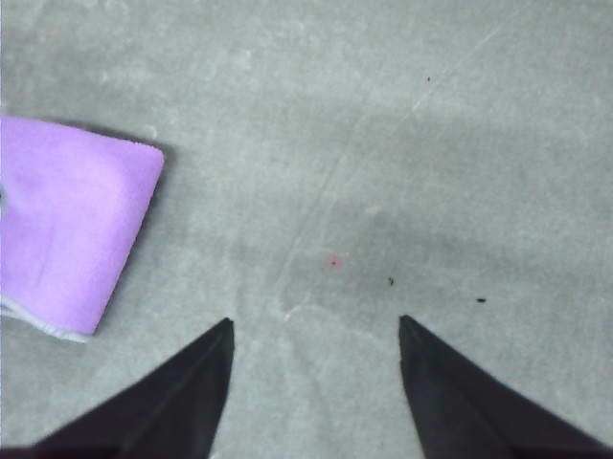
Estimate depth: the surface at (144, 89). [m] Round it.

around 0.32 metres

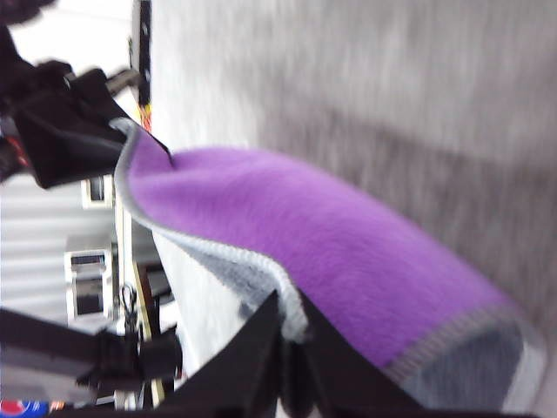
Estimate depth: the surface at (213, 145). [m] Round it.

around 0.42 metres

